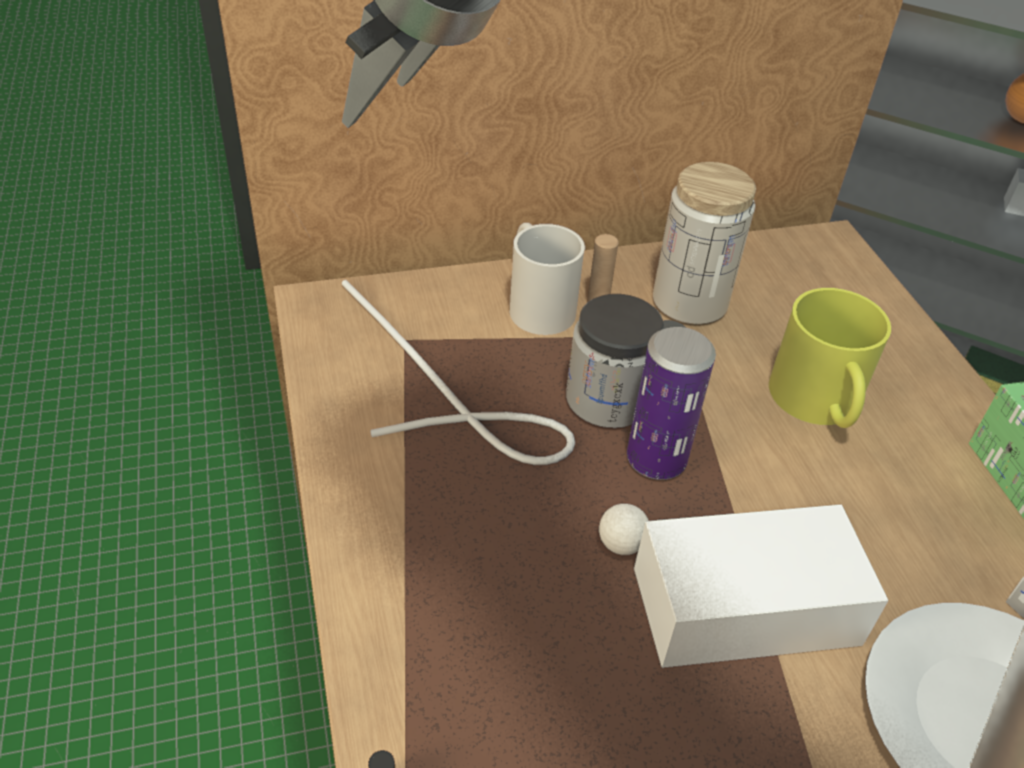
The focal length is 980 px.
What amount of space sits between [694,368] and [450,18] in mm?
386

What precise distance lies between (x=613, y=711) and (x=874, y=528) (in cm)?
28.6

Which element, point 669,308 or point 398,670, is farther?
point 669,308

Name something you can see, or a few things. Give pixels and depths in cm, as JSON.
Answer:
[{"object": "mug", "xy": [545, 285], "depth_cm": 92.5}]

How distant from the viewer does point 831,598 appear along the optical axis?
686 mm

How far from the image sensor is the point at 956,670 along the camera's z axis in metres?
0.716

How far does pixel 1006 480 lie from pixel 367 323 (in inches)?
23.66

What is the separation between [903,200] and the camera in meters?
1.610

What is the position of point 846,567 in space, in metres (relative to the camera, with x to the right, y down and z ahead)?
(0.242, 0.133, 0.706)

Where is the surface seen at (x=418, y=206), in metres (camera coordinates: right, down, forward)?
(-0.099, -0.188, 1.033)

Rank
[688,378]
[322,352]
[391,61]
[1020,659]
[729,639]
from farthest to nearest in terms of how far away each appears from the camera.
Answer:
[322,352] > [688,378] > [729,639] > [391,61] > [1020,659]

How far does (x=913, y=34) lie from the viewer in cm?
158.8

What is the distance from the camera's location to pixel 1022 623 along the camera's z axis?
0.735 m

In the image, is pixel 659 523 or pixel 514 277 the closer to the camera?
pixel 659 523

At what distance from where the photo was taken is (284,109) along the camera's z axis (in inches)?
36.25

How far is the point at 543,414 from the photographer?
34.95 inches

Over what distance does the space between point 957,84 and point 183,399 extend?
1.482 m

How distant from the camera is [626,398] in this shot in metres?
0.848
